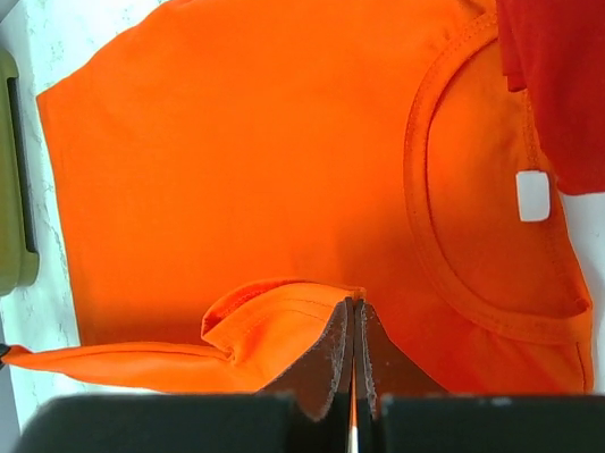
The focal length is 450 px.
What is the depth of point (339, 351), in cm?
10.1
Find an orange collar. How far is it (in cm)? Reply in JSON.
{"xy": [418, 148], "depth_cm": 26.9}
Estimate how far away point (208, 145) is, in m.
0.380
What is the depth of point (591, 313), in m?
0.221
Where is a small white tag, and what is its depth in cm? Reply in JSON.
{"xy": [532, 195], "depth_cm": 23.3}
